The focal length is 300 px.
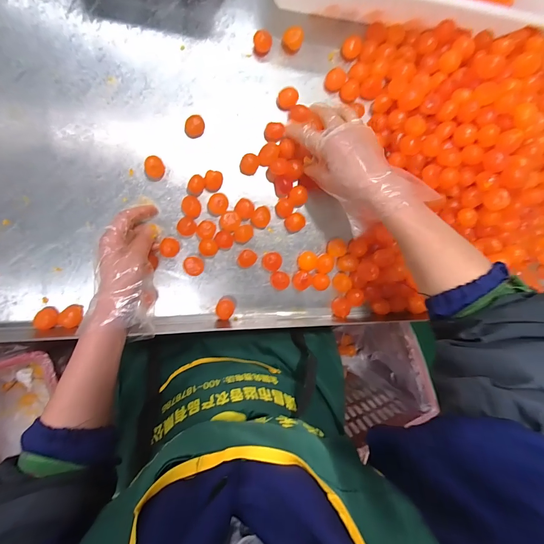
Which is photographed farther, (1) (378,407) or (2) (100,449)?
(1) (378,407)

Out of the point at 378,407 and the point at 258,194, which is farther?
the point at 378,407

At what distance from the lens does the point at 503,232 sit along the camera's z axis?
491 millimetres

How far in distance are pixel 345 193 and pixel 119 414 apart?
1.740 feet

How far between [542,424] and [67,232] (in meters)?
0.55

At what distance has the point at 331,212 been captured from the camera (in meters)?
0.53

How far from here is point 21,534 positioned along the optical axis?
23.4cm

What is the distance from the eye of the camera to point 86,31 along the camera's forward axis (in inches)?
15.23

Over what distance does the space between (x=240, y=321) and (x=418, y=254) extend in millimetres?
267

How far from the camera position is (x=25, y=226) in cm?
40.7

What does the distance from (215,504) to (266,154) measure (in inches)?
16.47

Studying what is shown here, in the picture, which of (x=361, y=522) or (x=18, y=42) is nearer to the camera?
(x=361, y=522)

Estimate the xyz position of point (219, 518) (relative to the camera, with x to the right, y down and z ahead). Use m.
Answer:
(-0.037, 0.167, 0.213)

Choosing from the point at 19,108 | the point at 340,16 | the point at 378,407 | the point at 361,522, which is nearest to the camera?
the point at 361,522

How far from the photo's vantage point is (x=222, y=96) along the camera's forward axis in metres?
0.44

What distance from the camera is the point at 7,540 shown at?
0.749 ft

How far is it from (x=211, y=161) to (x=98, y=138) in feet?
0.54

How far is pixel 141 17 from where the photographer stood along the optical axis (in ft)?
1.32

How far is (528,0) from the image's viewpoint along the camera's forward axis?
461mm

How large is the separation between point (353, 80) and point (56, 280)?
542 mm

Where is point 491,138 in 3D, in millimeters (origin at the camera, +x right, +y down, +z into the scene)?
(295, -184, 431)

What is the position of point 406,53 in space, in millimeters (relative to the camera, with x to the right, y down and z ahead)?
(205, -340, 472)

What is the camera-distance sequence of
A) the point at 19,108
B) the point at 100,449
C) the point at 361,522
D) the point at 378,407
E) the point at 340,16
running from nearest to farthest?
the point at 361,522
the point at 100,449
the point at 19,108
the point at 340,16
the point at 378,407
